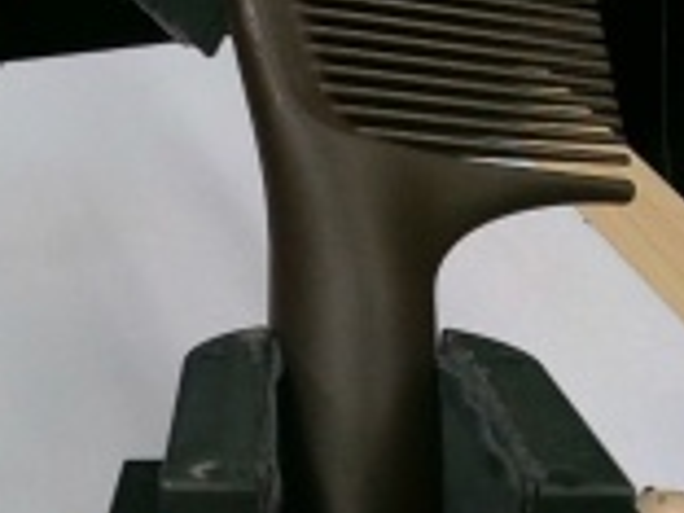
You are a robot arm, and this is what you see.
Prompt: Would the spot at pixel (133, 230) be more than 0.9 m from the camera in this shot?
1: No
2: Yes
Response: 1: No

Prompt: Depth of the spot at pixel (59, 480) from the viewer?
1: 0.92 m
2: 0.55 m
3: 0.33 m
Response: 3: 0.33 m

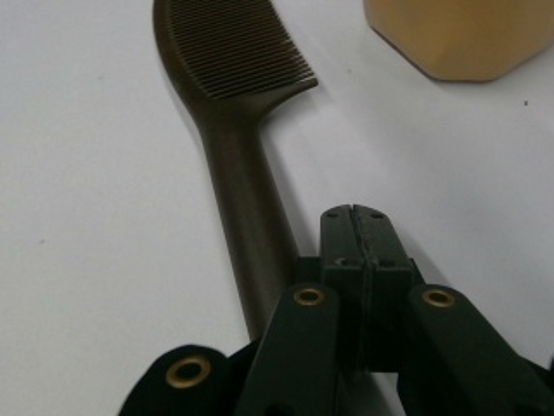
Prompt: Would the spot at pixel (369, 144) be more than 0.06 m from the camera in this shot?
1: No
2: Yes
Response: 2: Yes

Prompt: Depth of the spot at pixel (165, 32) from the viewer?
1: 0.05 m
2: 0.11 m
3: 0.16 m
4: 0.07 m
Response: 3: 0.16 m

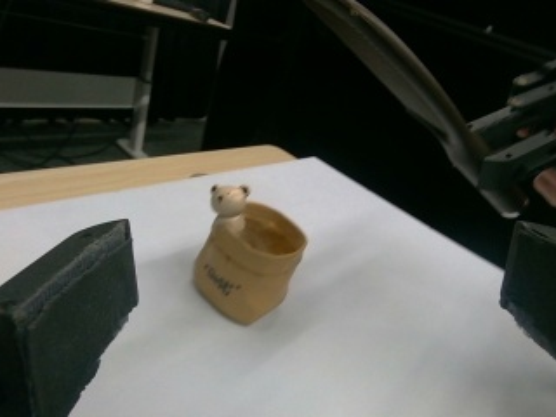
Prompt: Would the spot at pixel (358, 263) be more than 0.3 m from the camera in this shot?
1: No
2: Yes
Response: 2: Yes

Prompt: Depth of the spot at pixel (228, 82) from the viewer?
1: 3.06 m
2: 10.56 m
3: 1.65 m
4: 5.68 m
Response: 3: 1.65 m

